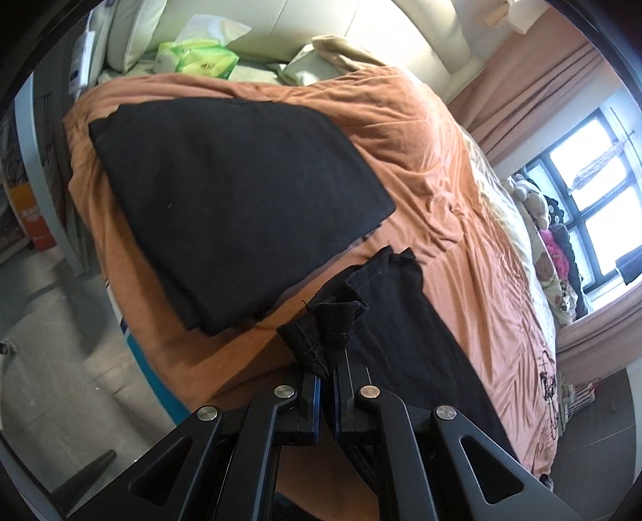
- Which is closer to the camera if you compare the spot at pixel 467,304 and the spot at pixel 122,347?
= spot at pixel 467,304
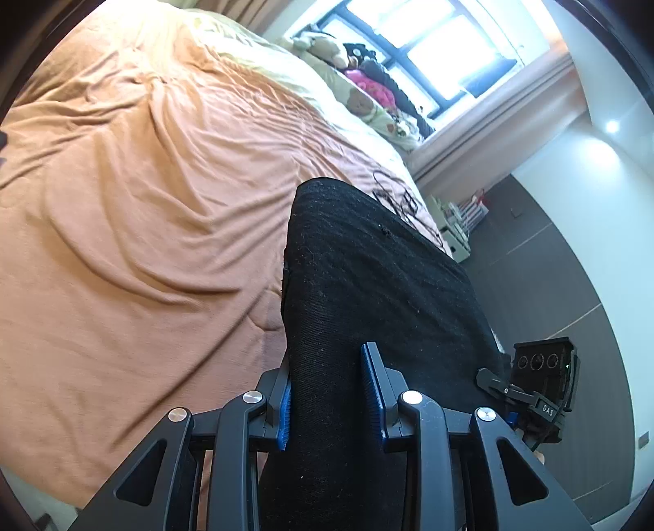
- Which is closer to the camera if you compare the spot at pixel 249,130 and the spot at pixel 148,157?
= spot at pixel 148,157
